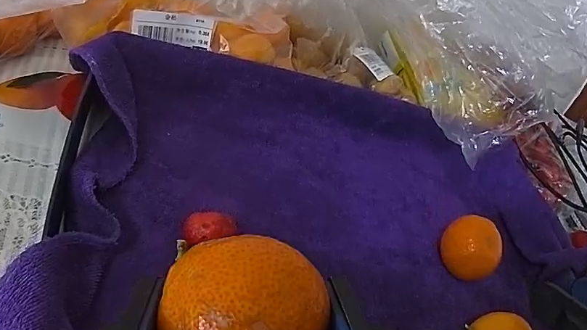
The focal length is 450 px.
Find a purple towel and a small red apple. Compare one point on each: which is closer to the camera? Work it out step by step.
Purple towel: at (352, 175), depth: about 29.2 cm
Small red apple: at (207, 225), depth: about 20.0 cm
Compare the depths: 20.0 < 29.2
Closer to the camera: small red apple
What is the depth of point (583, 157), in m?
0.40
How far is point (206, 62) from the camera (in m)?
0.28
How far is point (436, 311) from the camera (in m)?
0.23
